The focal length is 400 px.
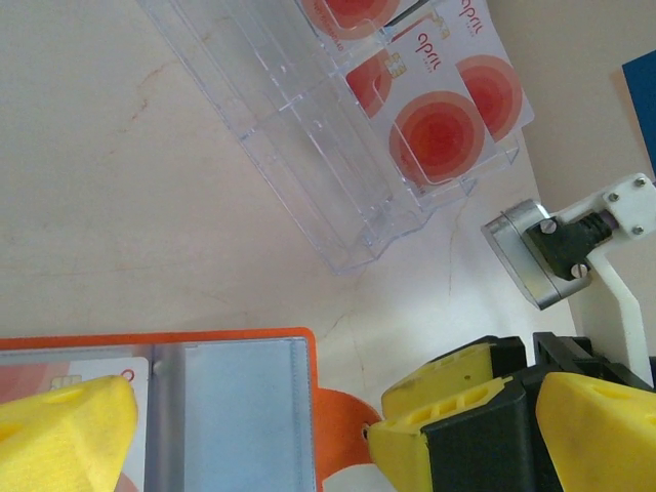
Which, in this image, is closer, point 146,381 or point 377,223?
point 146,381

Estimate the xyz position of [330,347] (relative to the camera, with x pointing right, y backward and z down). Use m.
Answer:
(0.001, -0.235, 0.060)

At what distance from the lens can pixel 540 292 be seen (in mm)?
155

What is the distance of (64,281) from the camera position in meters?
0.150

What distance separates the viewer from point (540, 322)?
47.2 cm

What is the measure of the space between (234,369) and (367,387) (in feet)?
0.333

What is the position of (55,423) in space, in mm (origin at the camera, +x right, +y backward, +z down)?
(-48, -70, 31)

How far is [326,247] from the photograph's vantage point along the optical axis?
0.826 ft

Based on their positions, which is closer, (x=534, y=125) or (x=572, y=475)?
(x=572, y=475)

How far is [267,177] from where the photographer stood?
23.1cm

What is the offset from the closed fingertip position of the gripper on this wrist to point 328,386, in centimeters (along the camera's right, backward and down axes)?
(-0.2, -13.4, 4.5)

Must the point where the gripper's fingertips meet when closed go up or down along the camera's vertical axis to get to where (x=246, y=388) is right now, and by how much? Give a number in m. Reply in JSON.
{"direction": "down", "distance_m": 0.029}

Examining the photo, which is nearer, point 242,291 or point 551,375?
point 551,375

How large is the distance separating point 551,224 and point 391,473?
11.5cm

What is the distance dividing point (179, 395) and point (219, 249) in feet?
0.229

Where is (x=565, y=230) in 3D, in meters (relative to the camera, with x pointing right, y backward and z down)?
(0.089, -0.150, -0.006)

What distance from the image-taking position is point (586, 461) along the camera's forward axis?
0.077 m

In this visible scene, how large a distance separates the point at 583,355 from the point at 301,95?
0.638ft

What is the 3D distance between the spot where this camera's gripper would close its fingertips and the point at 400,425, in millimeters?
78

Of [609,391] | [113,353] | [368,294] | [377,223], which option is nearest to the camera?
[609,391]

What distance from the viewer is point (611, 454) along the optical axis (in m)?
0.070

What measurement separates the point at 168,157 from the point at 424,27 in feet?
0.510

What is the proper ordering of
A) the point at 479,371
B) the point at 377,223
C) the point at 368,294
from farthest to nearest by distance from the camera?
the point at 377,223 → the point at 368,294 → the point at 479,371

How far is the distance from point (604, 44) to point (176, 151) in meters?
0.662

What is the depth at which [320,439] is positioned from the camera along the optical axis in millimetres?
196

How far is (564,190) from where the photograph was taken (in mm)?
628

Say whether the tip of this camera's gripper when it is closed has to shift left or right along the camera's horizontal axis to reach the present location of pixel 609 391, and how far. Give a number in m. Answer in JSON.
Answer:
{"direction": "right", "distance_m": 0.055}
